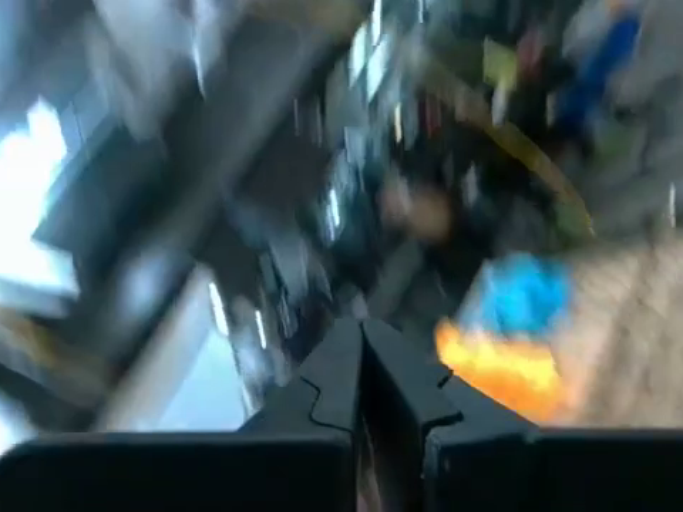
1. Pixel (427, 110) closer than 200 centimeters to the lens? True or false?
False.
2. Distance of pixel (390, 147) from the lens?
288 centimeters.
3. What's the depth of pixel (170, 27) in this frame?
285 centimeters.
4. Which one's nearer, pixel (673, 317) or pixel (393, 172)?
Pixel (673, 317).
